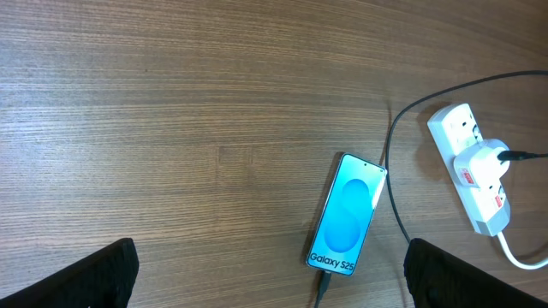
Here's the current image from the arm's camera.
The phone at (358,180) and the socket at (454,127) are 156mm apart.
The estimate for the length of the phone at (358,180) is 146mm.
In this image, the depth of the phone at (358,180) is roughly 350mm.
